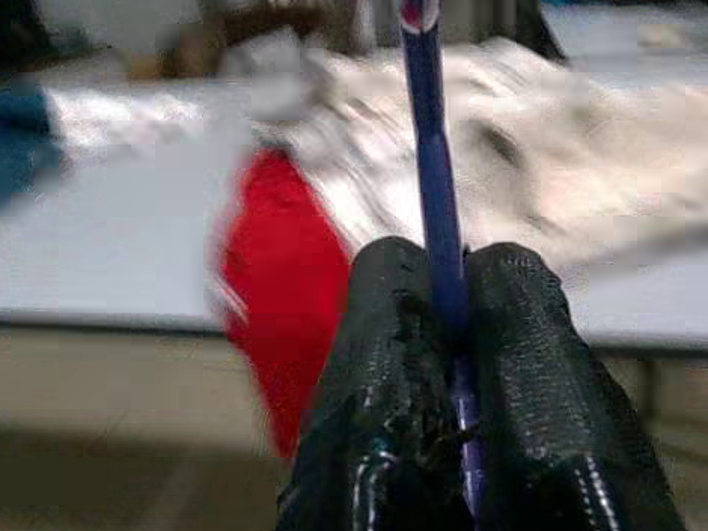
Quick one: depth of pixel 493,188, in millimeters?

378 millimeters.

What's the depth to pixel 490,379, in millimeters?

66 millimeters.

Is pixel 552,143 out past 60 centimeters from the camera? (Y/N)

N.

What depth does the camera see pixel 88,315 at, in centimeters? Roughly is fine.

35 centimeters.

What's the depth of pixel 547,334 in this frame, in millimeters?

68 millimeters.

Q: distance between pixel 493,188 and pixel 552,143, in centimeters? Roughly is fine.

6 centimeters.

